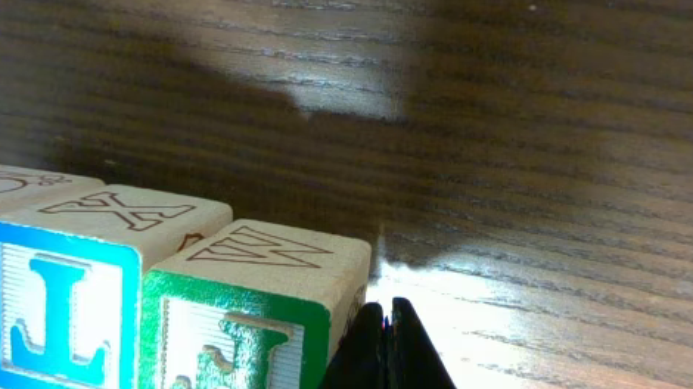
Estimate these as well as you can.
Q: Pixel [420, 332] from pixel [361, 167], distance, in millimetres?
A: roughly 37 millimetres
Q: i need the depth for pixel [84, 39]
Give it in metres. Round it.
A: The camera is 0.11 metres from pixel [84, 39].
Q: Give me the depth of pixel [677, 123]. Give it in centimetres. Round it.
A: 8 centimetres from the camera.
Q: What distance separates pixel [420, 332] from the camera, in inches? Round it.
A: Maybe 3 inches.
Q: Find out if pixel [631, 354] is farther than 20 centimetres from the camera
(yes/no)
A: No.
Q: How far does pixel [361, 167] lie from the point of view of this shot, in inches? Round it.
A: Depth: 4 inches.
